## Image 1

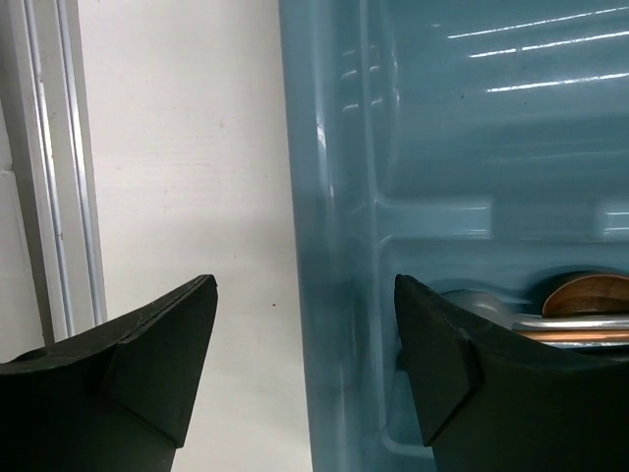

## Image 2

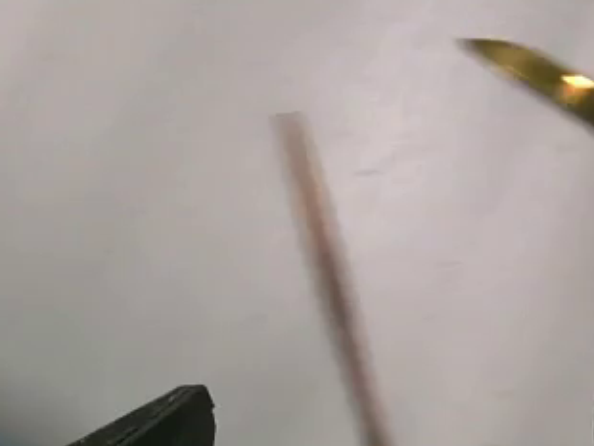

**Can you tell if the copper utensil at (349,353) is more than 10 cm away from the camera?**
Yep.

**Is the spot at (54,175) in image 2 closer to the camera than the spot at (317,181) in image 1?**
Nope.

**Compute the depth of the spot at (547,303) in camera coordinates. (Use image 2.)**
About 29.2 cm.

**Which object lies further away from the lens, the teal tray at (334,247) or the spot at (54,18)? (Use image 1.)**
The spot at (54,18).

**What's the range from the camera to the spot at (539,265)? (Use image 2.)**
About 29.4 cm.

